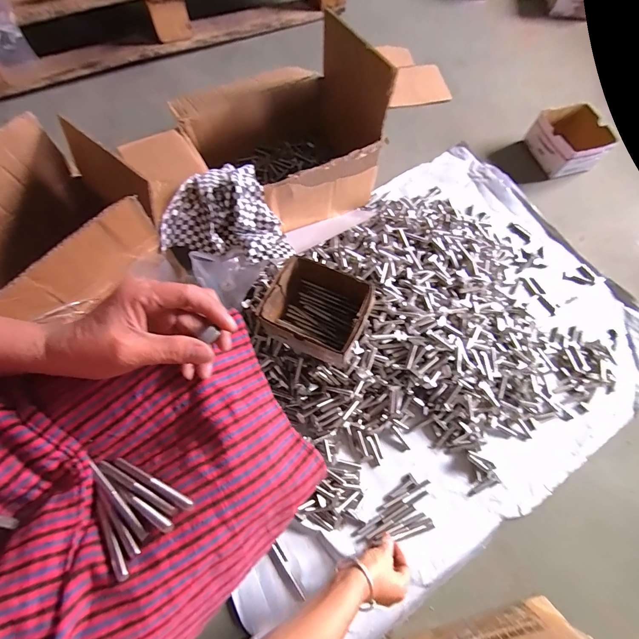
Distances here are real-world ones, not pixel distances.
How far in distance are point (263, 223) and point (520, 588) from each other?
0.762 meters

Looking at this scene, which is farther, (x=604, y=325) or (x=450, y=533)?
(x=604, y=325)

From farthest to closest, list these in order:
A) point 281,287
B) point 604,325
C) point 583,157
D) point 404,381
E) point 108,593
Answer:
point 583,157
point 604,325
point 404,381
point 281,287
point 108,593

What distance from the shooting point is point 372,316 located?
0.597m

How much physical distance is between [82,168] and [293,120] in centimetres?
45.8

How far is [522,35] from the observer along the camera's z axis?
42.62 inches

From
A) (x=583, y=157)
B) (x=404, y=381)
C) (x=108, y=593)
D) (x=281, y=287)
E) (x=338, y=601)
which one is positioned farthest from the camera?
(x=583, y=157)

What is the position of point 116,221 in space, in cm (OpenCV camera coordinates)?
(-28.4, -13.7, 45.7)

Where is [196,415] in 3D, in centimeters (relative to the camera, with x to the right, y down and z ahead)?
(-10.3, 8.1, 27.5)

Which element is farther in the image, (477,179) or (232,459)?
(477,179)

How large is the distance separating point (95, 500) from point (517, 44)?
5.097ft

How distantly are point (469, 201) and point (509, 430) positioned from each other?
1.772 feet

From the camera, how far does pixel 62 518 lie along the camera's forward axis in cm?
24.4

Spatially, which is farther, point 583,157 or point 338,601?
point 583,157

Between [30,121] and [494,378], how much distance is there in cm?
87.5

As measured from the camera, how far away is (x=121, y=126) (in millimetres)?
1039

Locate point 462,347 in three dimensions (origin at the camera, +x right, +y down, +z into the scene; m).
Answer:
(0.258, 0.050, 0.587)

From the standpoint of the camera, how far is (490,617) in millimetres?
479

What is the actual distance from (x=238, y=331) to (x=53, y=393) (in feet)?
0.513

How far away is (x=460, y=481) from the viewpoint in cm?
58.3

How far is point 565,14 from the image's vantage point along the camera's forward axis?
1124mm

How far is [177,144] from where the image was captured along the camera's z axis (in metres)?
0.641

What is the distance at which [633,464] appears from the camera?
599 mm
